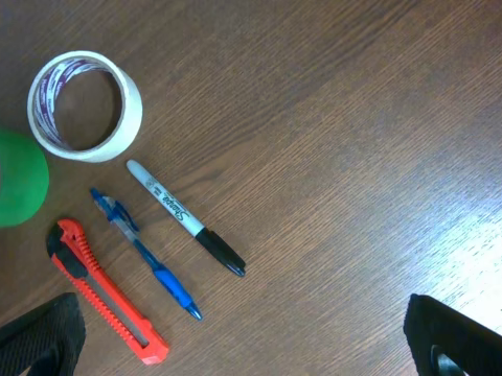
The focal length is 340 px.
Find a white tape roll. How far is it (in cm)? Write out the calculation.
Pixel: (78, 62)
Opposite edges: (27, 106), (141, 106)
Apparent size = 141 − 27 = 114 px
Real size ≈ 9.4 cm
Depth = focal length × real size ÷ apparent size = 340 × 9.4 ÷ 114 = 28.0 cm
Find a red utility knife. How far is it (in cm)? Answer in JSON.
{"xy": [69, 252], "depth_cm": 28.9}
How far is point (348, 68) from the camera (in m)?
0.28
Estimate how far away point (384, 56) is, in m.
0.28
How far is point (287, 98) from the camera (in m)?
0.29
